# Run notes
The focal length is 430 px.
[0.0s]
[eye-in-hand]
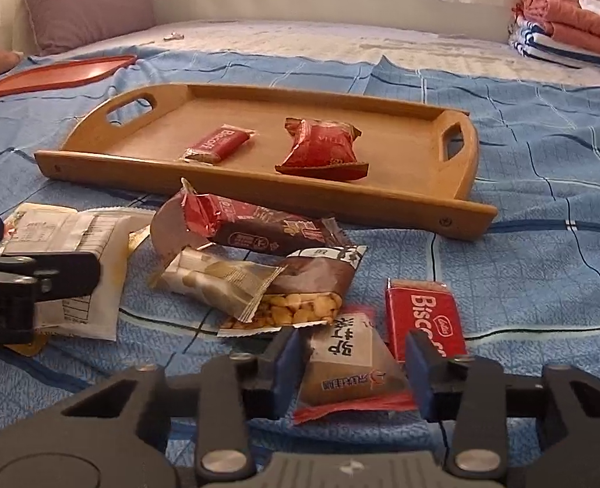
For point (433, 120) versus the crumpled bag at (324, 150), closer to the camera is the crumpled bag at (324, 150).
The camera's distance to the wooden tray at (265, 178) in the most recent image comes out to 284 millimeters.
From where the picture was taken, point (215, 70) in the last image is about 690 millimeters away.
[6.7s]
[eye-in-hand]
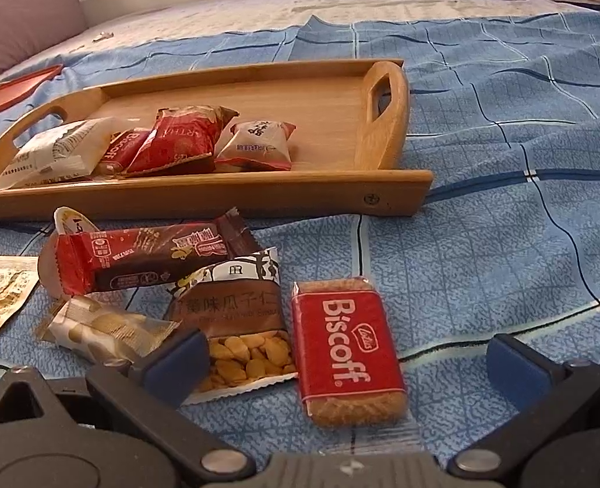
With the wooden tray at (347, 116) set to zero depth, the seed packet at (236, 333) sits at -172 millimeters.
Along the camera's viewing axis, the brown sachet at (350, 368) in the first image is 154 millimeters out.
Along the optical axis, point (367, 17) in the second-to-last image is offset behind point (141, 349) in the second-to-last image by 1365 millimeters.
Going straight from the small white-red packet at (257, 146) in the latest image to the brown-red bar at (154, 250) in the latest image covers 100 millimeters.
